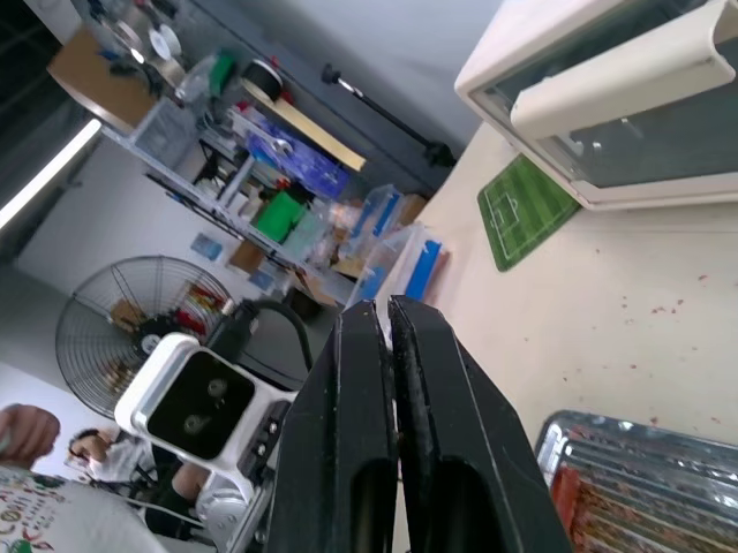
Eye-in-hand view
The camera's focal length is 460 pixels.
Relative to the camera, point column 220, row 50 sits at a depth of 126 centimetres.
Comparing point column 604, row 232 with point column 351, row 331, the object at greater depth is point column 604, row 232.
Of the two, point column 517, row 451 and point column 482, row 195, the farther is point column 482, row 195.
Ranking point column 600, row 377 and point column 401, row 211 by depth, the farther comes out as point column 401, row 211.
